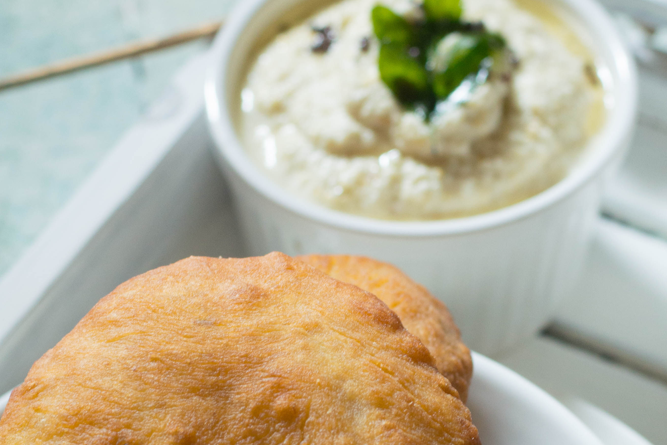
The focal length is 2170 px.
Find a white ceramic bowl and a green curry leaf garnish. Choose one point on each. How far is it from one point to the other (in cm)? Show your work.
White ceramic bowl: at (444, 252), depth: about 47.9 cm
Green curry leaf garnish: at (434, 47), depth: about 49.6 cm
Offset in the image plane: about 4.8 cm
Depth offset = 49.6 - 47.9 = 1.7 cm
Total distance = sqrt(offset in the image plane^2 + depth offset^2) = sqrt(4.8^2 + 1.7^2) = 5.1 cm
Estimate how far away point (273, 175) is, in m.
0.492
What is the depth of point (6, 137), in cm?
62.3
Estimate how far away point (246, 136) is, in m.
0.501
